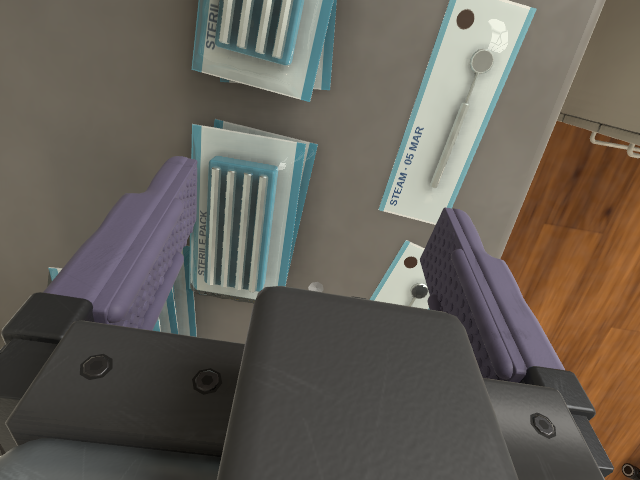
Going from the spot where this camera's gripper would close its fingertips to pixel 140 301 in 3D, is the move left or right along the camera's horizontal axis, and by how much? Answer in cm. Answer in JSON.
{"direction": "left", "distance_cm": 4.7}

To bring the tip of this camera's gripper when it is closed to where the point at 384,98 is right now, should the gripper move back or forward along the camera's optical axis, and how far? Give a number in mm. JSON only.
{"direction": "forward", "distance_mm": 199}

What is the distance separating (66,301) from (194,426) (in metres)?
0.044

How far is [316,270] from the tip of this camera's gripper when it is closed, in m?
0.282

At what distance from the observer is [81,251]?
96mm

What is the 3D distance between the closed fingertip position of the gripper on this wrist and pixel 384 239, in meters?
0.267

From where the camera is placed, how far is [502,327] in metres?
0.106

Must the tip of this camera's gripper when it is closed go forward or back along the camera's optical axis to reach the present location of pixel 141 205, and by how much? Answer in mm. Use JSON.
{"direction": "back", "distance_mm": 43}

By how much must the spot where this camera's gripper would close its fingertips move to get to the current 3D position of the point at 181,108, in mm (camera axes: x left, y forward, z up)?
(129, 213, 113)

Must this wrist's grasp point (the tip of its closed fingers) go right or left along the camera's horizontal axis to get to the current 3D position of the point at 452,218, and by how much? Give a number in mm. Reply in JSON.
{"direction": "right", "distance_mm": 51}

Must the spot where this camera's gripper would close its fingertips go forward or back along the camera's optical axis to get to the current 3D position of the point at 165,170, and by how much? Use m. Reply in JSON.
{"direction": "back", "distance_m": 0.025}

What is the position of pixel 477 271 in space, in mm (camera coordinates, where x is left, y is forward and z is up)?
(-50, 124, -10)

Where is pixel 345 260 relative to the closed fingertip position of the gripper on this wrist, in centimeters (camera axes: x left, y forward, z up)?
(-2.9, 27.1, -3.3)

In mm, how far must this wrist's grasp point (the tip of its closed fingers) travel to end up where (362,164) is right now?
238

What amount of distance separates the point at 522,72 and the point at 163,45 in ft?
1.034

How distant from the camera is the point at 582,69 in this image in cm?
87.1

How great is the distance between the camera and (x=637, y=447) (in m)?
1.639

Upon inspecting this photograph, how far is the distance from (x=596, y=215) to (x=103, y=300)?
1462 millimetres

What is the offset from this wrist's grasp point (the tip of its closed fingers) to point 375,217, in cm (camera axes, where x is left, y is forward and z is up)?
(-5.8, 24.8, 1.3)

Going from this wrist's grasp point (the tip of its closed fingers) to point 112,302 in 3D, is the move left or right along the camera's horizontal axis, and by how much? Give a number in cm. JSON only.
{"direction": "left", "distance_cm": 4.5}
